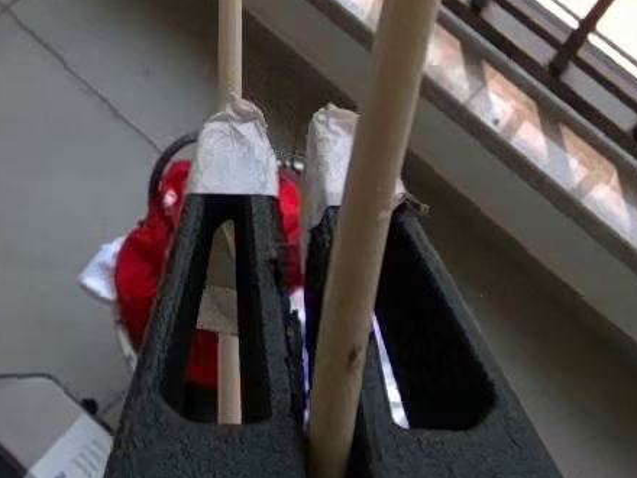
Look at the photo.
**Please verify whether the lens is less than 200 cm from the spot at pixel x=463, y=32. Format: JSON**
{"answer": true}

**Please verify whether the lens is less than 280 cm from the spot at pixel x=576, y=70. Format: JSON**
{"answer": true}

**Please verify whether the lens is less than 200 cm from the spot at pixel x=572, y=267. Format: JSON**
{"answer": true}

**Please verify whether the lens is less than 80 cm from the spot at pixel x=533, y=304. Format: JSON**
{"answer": false}

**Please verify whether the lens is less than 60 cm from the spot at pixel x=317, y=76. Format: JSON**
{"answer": false}

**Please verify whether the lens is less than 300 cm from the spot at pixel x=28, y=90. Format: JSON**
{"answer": true}

